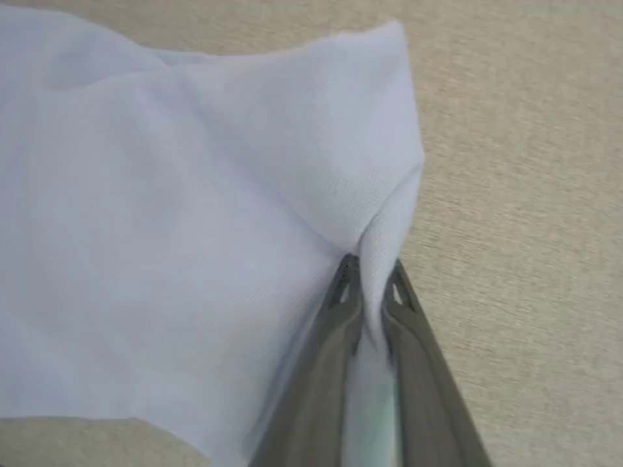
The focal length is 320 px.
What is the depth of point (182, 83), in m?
0.141
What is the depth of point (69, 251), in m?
0.135
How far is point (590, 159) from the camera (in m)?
0.164
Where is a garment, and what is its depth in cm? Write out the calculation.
Location: (172, 179)
Opposite edges: (164, 428), (184, 53)
Span in pixels = √((184 - 164)² + (428 - 53)²) = 376 px
True span ≈ 17.1 cm
Distance from the camera = focal length · true span / span in pixels = 320 · 17.1 / 376 = 14.6 cm
